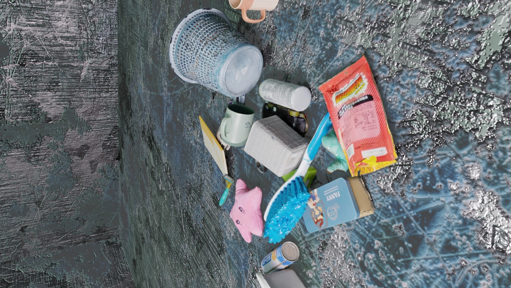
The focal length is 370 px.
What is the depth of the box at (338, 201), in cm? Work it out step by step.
Opposite edges: (302, 216), (370, 195)
Actual size parallel to the image plane ~ 14.8 cm
Size in pixels = sqrt((370 - 302)**2 + (216 - 195)**2) = 71 px
Distance from the camera = focal length * actual size / size in pixels = 370 * 14.8 / 71 = 77.1 cm
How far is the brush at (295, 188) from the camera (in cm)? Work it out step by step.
Opposite edges: (331, 126), (263, 232)
Actual size parallel to the image plane ~ 27.3 cm
Size in pixels = sqrt((331 - 263)**2 + (232 - 126)**2) = 126 px
Distance from the camera = focal length * actual size / size in pixels = 370 * 27.3 / 126 = 80.2 cm
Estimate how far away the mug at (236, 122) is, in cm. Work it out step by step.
Opposite edges: (243, 104), (229, 144)
Actual size parallel to the image plane ~ 12.2 cm
Size in pixels = sqrt((243 - 229)**2 + (144 - 104)**2) = 42 px
Distance from the camera = focal length * actual size / size in pixels = 370 * 12.2 / 42 = 107.5 cm
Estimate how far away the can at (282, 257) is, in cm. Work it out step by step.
Opposite edges: (263, 271), (297, 246)
Actual size parallel to the image plane ~ 11.3 cm
Size in pixels = sqrt((297 - 263)**2 + (271 - 246)**2) = 42 px
Distance from the camera = focal length * actual size / size in pixels = 370 * 11.3 / 42 = 99.5 cm
